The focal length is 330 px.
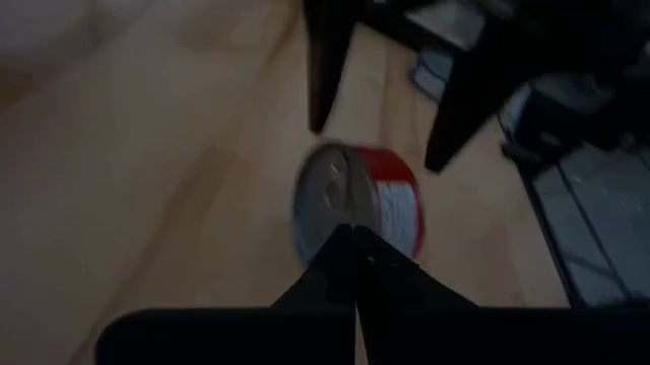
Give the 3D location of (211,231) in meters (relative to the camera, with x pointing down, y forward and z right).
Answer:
(0.028, 0.195, -0.069)

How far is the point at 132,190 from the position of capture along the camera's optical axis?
0.628 ft

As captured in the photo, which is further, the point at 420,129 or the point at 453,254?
the point at 420,129

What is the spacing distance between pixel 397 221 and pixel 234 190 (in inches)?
4.66

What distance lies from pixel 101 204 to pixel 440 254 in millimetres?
233

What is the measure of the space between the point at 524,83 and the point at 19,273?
242 mm

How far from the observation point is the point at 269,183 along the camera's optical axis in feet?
0.779

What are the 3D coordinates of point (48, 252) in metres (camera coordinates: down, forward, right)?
(0.032, 0.155, -0.133)

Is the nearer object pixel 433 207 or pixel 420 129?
pixel 433 207

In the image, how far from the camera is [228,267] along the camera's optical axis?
18.6 centimetres

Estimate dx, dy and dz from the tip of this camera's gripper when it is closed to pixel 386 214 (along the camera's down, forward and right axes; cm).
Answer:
(-0.6, 3.8, 1.6)

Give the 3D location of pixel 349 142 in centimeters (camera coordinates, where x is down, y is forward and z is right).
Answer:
(-4.0, 30.5, 2.1)

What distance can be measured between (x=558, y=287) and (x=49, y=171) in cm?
39.4

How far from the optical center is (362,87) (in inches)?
15.03

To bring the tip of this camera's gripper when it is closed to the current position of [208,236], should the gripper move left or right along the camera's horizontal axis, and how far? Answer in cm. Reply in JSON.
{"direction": "left", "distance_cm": 8.0}

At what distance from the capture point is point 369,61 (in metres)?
0.436

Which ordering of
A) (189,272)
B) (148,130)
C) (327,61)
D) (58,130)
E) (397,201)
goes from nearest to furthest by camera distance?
(327,61) < (397,201) < (189,272) < (58,130) < (148,130)

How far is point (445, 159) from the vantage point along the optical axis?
0.540 feet

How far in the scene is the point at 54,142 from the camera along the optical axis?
19.0cm

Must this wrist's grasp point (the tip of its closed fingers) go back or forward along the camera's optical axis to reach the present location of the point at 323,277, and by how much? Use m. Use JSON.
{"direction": "back", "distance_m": 0.040}

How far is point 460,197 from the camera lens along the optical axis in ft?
1.059

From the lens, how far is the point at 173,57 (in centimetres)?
28.1

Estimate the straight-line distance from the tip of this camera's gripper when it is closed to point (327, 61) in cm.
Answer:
7.3

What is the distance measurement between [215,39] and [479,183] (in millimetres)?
312

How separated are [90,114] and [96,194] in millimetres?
66

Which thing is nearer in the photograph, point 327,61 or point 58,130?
point 327,61

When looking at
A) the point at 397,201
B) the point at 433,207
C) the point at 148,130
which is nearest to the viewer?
the point at 397,201
